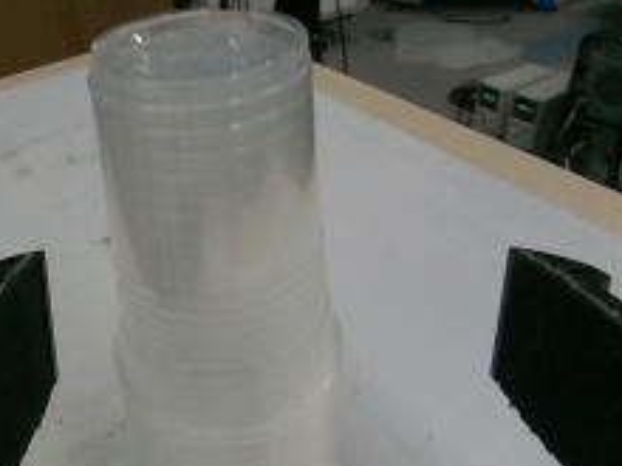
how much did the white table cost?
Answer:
Can't tell its price from a photo.
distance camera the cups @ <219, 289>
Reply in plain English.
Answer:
14.0 cm.
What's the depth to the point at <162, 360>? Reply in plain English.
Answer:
Roughly 15.6 cm.
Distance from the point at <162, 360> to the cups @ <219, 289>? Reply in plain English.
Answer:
Straight line: 3.1 cm.
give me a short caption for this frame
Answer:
Clear plastic cups stacked between black gripper fingers
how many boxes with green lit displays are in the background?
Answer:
There are two of them.
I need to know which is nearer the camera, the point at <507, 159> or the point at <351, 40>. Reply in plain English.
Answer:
The point at <507, 159> is in front.
